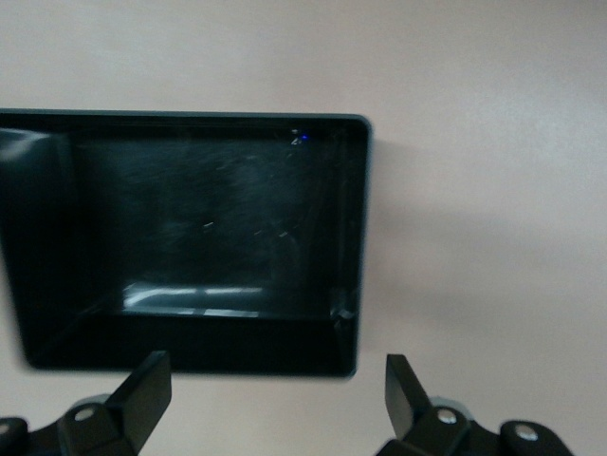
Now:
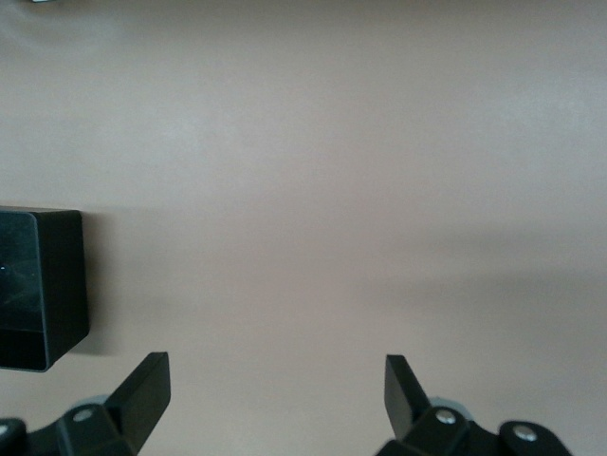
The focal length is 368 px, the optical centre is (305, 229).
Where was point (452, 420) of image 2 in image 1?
on the gripper
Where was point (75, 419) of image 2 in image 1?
on the gripper
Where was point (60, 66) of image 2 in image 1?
out of view
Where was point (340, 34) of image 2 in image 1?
out of view
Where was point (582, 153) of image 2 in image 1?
[538, 193]
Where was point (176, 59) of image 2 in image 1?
out of view
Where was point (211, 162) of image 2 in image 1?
[48, 56]
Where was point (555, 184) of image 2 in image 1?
[496, 222]
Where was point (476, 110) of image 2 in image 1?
[434, 98]
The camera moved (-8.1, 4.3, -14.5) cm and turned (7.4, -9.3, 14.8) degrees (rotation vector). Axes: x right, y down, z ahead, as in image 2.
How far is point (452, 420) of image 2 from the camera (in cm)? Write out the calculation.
In image 1: it moves with the camera, so can't triangulate
Estimated depth ≈ 10.1 cm
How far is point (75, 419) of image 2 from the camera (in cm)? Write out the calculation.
In image 1: it moves with the camera, so can't triangulate
Estimated depth ≈ 10.4 cm
